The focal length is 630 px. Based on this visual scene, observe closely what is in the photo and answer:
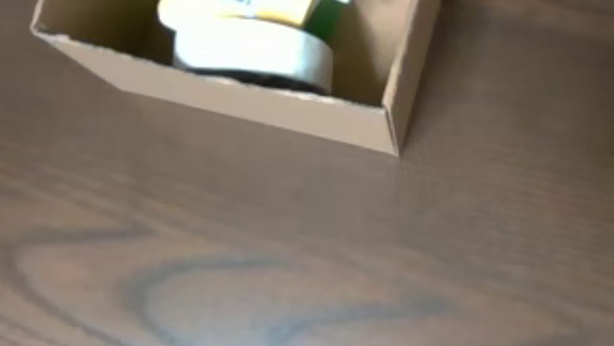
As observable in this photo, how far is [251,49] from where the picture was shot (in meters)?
0.309

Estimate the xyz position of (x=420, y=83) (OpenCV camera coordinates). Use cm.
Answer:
(7.2, -5.6, 39.7)

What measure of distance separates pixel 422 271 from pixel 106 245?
20.6 centimetres

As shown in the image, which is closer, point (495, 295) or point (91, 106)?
point (495, 295)

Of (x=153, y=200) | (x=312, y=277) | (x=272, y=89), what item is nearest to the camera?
(x=272, y=89)

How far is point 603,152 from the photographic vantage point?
0.367m

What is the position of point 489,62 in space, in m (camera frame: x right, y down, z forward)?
(0.115, -0.069, 0.392)

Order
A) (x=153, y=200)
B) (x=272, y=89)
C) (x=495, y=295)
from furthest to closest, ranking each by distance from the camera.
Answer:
1. (x=153, y=200)
2. (x=495, y=295)
3. (x=272, y=89)

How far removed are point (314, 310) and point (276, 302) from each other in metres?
0.025

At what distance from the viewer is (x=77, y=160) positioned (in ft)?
1.423

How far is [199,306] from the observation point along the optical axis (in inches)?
15.61

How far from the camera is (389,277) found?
0.376 m

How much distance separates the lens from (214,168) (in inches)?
16.28

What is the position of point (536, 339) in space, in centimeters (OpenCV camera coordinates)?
(13.6, 9.8, 35.2)

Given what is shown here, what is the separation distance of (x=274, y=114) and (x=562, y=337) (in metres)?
0.214

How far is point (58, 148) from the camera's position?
0.438 metres

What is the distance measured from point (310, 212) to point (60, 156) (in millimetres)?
176

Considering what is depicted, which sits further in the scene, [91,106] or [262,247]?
[91,106]

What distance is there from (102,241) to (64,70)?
0.122 metres

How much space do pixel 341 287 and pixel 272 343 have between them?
0.055 meters

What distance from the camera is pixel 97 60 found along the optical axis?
35.4cm

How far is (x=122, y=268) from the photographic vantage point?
0.412 meters
